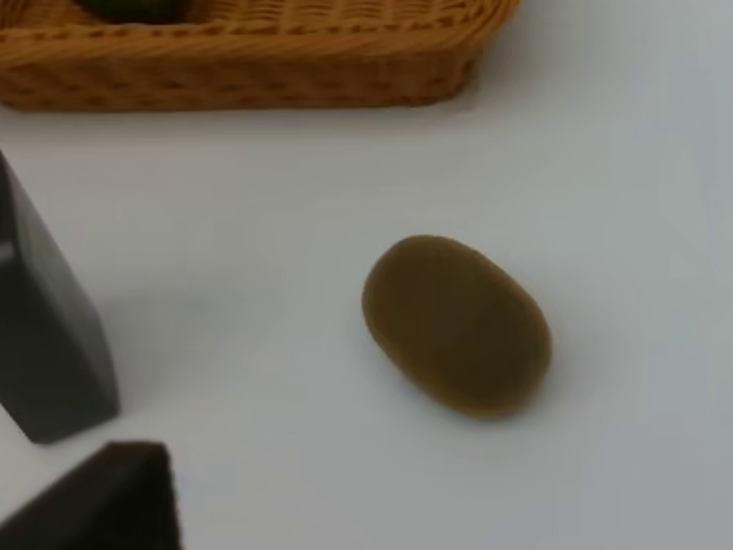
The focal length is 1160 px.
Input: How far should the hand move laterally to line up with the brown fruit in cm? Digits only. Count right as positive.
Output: -3
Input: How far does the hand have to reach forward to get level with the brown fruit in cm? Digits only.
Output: 28
